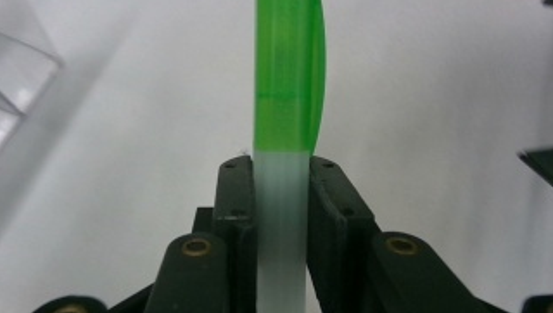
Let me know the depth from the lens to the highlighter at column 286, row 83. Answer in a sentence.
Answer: Relative to the camera, the highlighter at column 286, row 83 sits at a depth of 7.3 cm.
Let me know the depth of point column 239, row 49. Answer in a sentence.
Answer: Relative to the camera, point column 239, row 49 sits at a depth of 23.8 cm.
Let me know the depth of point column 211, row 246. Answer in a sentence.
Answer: Relative to the camera, point column 211, row 246 sits at a depth of 6.9 cm.
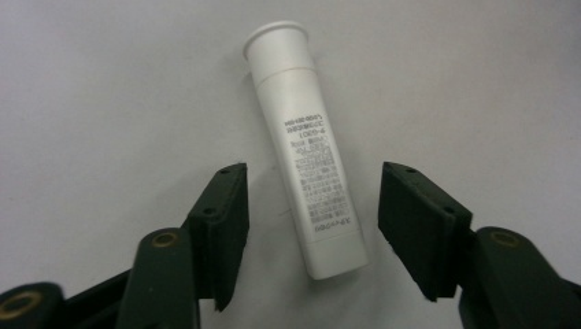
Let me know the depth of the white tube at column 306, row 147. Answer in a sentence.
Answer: Relative to the camera, the white tube at column 306, row 147 sits at a depth of 10.0 cm.
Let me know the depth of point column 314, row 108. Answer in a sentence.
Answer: Relative to the camera, point column 314, row 108 sits at a depth of 10.3 cm.
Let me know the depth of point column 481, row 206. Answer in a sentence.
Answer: Relative to the camera, point column 481, row 206 sits at a depth of 12.3 cm.
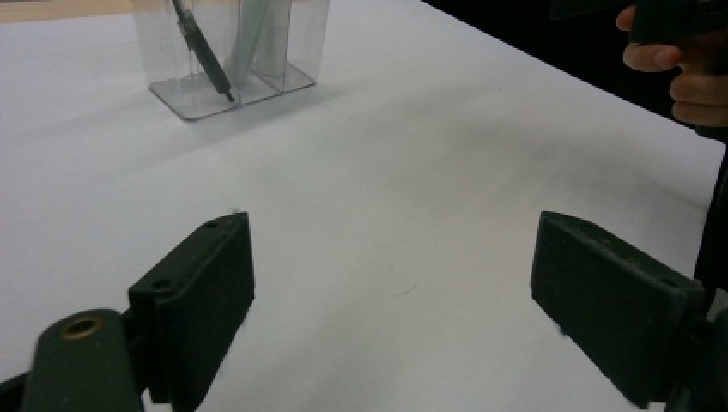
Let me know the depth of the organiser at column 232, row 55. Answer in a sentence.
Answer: Relative to the camera, the organiser at column 232, row 55 sits at a depth of 25.1 cm.
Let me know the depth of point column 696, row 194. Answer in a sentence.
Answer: Relative to the camera, point column 696, row 194 sits at a depth of 34.7 cm.
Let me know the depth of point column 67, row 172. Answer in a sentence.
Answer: Relative to the camera, point column 67, row 172 sits at a depth of 20.6 cm.
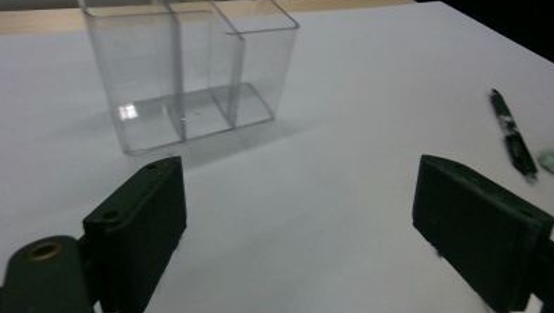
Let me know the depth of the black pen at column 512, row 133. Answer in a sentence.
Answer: Relative to the camera, the black pen at column 512, row 133 sits at a depth of 31.1 cm.
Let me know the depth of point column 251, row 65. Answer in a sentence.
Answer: Relative to the camera, point column 251, row 65 sits at a depth of 21.6 cm.
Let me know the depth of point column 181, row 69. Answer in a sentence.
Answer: Relative to the camera, point column 181, row 69 sits at a depth of 17.8 cm.
